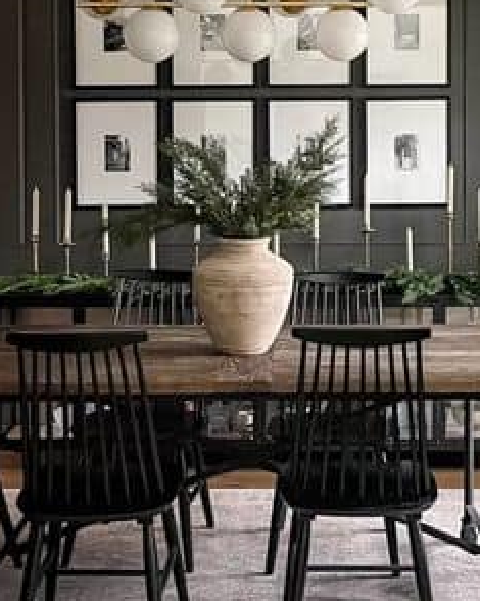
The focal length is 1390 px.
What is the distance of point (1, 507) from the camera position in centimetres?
466

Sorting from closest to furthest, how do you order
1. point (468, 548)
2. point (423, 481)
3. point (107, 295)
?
point (423, 481), point (468, 548), point (107, 295)

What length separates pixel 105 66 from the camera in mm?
6428

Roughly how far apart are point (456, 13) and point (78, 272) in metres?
2.12

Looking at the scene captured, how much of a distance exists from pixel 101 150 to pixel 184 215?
240 centimetres

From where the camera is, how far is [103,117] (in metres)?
6.45

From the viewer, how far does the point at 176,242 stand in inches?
254

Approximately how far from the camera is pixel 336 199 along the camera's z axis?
21.2 ft

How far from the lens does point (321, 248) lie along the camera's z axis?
254 inches

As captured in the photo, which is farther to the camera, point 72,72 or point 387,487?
point 72,72

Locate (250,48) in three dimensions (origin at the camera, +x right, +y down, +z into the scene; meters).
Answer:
(0.03, -0.86, 4.72)

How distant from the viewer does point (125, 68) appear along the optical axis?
21.1 feet

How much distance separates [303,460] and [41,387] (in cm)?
84

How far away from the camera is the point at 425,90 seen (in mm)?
6439

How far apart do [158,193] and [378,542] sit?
1.60 m

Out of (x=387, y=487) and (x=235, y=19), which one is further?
(x=235, y=19)

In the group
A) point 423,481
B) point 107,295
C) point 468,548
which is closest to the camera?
point 423,481

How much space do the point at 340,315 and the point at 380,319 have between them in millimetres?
223

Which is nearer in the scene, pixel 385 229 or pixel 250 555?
pixel 250 555

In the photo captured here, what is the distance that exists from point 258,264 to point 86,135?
8.01ft

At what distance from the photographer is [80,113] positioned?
6455 mm

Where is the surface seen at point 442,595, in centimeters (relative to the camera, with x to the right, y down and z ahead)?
(64, 93, 443)

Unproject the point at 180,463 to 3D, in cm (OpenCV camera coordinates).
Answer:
(-18, 48, 418)
